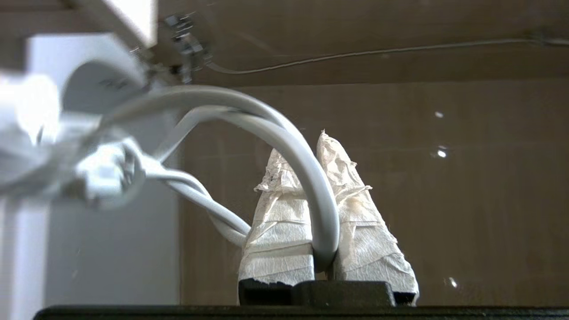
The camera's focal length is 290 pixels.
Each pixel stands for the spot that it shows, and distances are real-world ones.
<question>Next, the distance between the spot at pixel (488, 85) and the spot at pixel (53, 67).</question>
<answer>roughly 1240 mm</answer>
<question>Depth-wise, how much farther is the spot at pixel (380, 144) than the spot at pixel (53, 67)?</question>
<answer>roughly 421 mm</answer>
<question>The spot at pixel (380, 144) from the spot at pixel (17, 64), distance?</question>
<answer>roughly 916 mm</answer>
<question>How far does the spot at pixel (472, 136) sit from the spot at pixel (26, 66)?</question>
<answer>roughly 1193 mm</answer>
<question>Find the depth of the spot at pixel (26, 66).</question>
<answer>roughly 503 mm</answer>
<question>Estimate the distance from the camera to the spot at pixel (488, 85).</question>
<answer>roughly 1003 mm</answer>
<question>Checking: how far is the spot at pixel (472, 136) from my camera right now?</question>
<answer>roughly 978 mm</answer>
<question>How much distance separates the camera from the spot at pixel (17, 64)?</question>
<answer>roughly 492 mm</answer>
